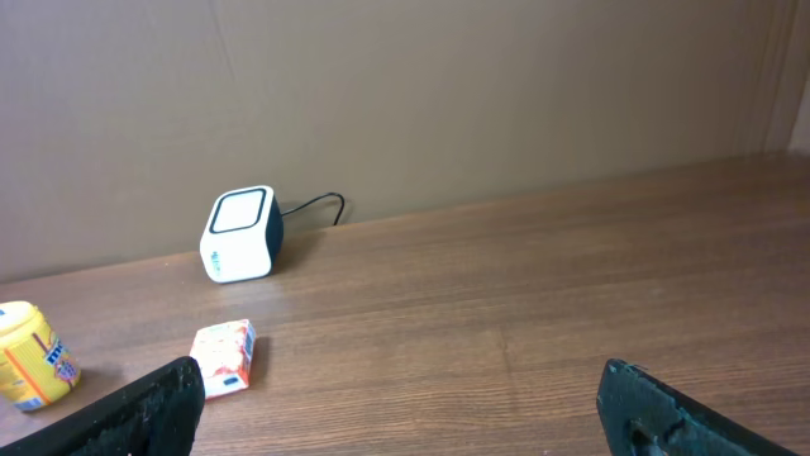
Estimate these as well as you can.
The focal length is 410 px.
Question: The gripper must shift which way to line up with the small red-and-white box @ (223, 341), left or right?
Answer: Left

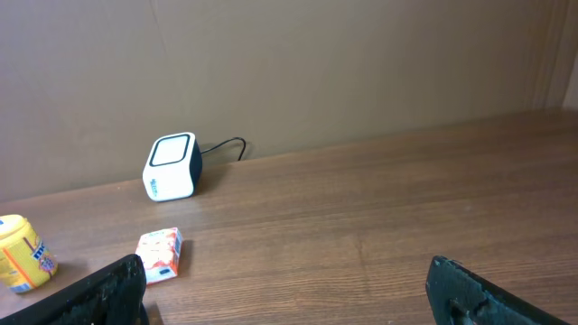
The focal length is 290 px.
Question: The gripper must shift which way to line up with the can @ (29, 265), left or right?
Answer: Left

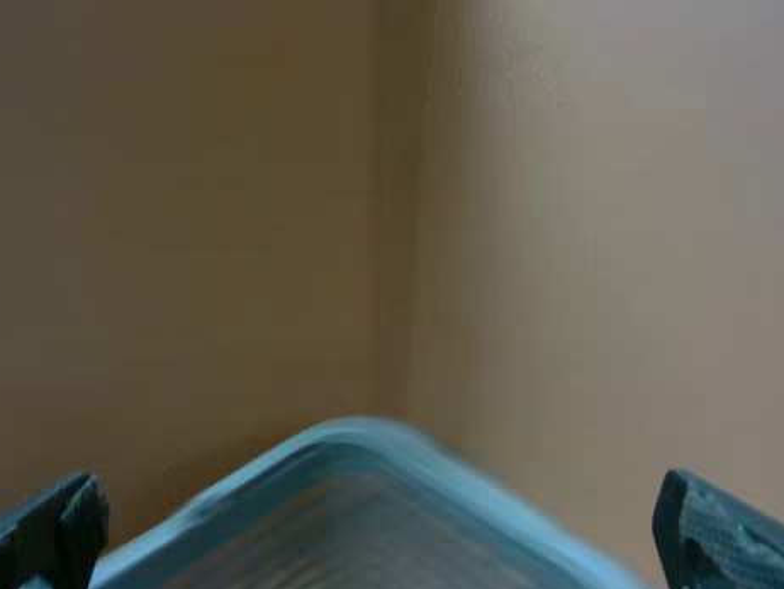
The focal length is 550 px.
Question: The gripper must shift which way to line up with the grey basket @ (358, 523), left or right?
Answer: Left

